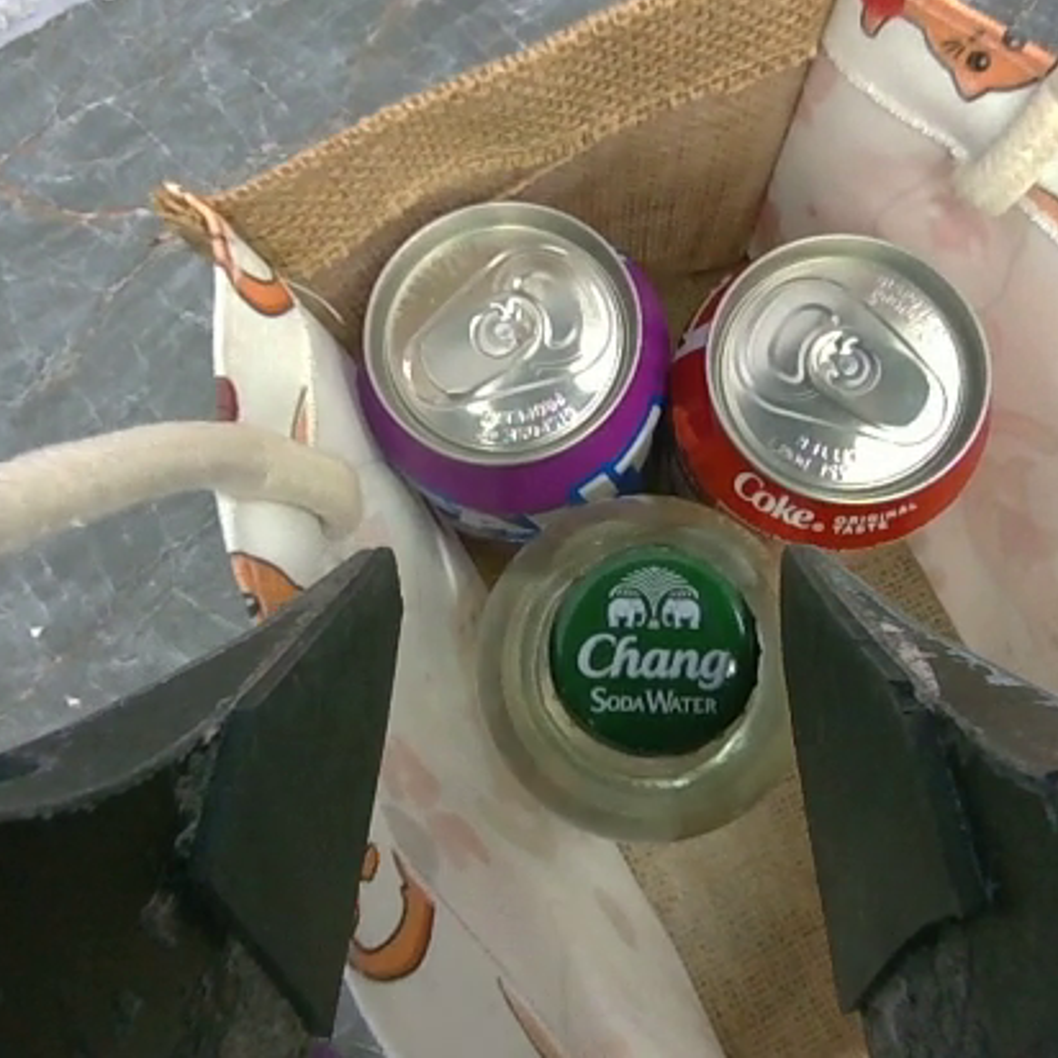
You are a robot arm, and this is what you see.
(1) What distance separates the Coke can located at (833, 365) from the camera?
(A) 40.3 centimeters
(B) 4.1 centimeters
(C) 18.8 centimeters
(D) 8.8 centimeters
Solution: (C)
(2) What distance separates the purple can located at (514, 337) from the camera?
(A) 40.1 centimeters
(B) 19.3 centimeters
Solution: (B)
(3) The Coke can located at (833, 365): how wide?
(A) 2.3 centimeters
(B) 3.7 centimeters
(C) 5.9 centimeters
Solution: (C)
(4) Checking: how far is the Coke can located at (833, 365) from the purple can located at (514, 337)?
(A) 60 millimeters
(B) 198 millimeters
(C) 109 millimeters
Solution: (A)
